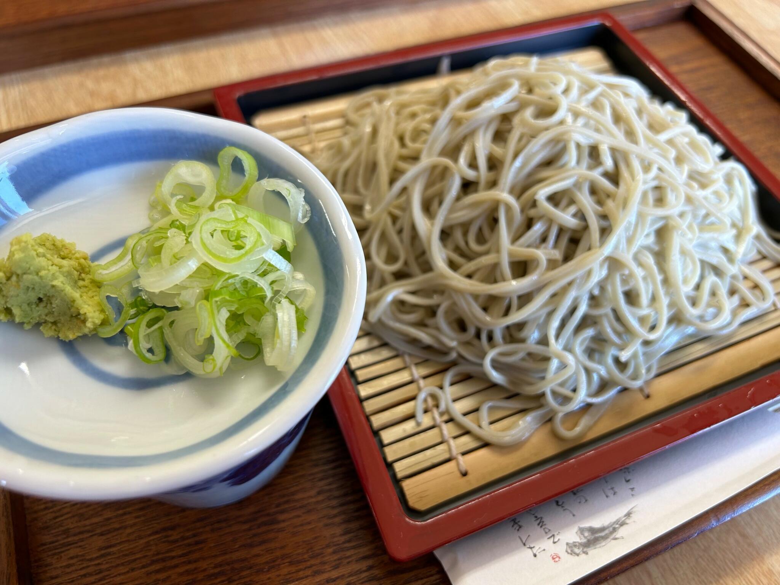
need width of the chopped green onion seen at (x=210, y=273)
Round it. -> 4 cm
